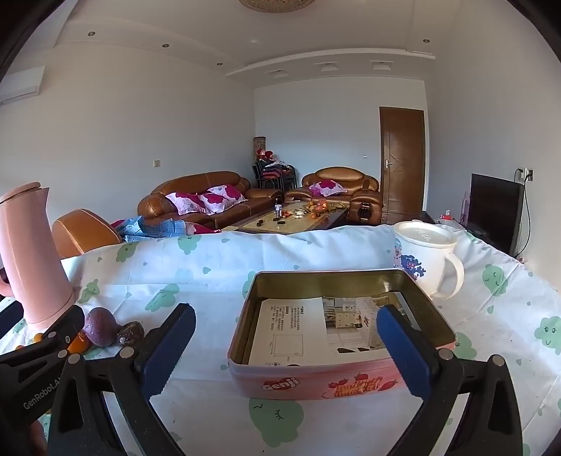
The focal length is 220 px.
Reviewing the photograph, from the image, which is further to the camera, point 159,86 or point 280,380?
point 159,86

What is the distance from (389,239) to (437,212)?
3.552 metres

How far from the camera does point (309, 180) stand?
12.881ft

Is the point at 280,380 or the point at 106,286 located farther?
the point at 106,286

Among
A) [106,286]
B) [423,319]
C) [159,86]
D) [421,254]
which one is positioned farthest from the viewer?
[159,86]

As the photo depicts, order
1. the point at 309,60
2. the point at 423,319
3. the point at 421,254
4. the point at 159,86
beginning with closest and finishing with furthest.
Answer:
1. the point at 423,319
2. the point at 421,254
3. the point at 159,86
4. the point at 309,60

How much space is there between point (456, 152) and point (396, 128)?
163.7cm

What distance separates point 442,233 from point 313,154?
4229mm

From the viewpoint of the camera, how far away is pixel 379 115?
3.519 meters

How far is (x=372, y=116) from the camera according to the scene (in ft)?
11.744

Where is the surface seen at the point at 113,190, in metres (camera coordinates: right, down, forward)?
(-1.926, -0.465, 1.975)

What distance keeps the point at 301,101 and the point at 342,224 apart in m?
3.157

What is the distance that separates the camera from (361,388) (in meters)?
0.135

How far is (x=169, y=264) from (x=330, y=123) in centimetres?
432.7

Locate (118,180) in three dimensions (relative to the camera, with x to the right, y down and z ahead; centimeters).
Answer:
(-189.9, -58.7, 202.0)

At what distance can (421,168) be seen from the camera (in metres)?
3.481

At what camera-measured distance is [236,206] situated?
285.2cm

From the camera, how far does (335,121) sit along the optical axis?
387.0 centimetres

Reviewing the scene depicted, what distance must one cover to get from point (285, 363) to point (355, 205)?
3.133 m

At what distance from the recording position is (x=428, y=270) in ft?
0.757

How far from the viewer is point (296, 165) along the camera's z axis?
4395 mm

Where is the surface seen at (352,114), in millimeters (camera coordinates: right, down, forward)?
(1372, -2232, 3705)

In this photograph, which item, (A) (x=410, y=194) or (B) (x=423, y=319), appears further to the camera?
(A) (x=410, y=194)
